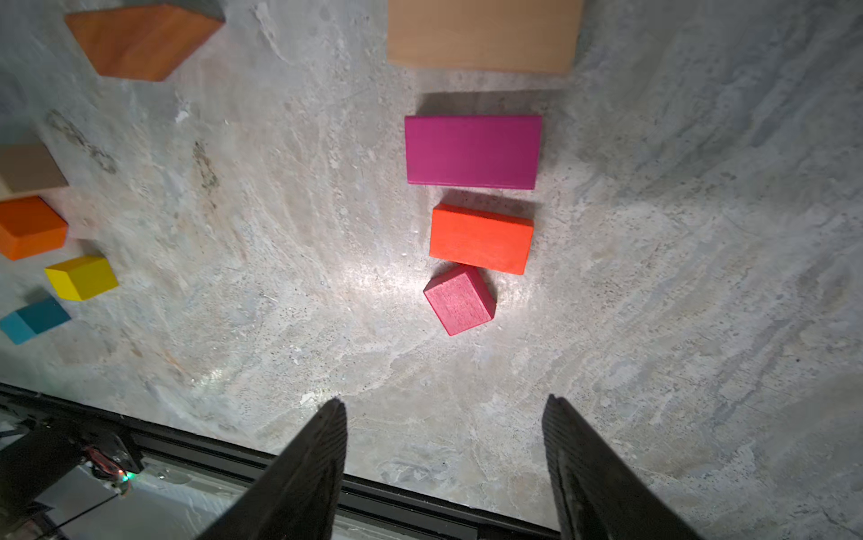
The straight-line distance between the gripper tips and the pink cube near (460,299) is 8.0 centimeters.
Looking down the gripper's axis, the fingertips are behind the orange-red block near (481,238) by 8.0 centimeters.
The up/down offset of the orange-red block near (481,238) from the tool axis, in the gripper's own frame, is 3.2 centimeters up.
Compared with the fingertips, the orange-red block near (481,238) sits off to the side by 2.0 centimeters right.
